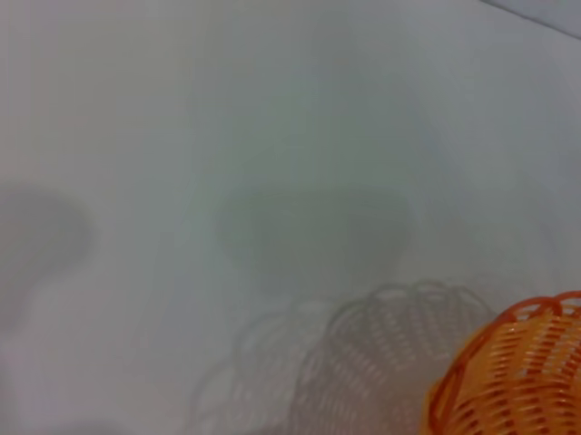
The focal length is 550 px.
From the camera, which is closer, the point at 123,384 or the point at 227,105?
the point at 123,384

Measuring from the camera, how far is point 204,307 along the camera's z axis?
8.54 inches

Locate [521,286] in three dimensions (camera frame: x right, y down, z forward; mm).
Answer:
(144, 41, 340)

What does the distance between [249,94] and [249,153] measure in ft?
0.103

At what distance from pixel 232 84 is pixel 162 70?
3.5cm

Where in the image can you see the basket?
(517, 381)

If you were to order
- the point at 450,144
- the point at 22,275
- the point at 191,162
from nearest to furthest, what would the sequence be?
the point at 22,275
the point at 191,162
the point at 450,144

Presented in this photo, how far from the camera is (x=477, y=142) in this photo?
1.191 ft

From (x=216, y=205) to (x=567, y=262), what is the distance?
267 millimetres

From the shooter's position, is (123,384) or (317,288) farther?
(317,288)

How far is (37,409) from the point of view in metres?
0.175

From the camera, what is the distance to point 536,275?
0.353 meters

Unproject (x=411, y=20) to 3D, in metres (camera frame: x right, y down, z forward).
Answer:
(0.083, -0.131, 0.364)

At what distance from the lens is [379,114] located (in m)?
0.315

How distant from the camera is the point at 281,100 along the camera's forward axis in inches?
10.84

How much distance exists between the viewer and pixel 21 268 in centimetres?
18.6

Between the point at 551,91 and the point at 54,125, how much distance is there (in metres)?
0.393

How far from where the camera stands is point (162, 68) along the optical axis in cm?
24.1
